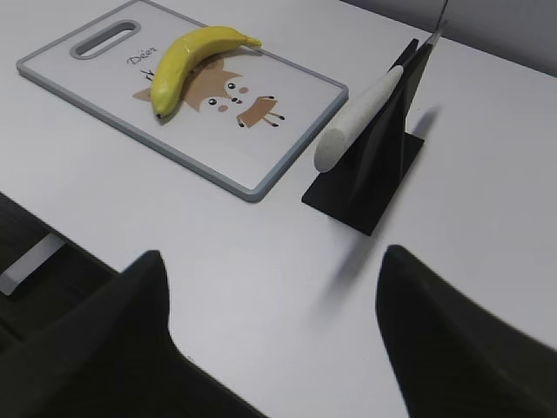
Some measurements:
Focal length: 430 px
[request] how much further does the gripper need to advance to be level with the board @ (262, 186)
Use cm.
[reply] Around 29.7 centimeters.
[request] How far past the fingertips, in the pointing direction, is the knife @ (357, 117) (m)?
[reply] Around 0.195 meters.
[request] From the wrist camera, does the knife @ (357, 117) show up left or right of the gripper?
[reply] Right.
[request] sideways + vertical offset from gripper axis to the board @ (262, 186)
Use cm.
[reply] Left 0.9 centimeters and down 10.0 centimeters.
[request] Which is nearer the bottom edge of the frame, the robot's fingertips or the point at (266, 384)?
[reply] The point at (266, 384).
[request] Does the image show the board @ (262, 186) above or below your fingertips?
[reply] Above.
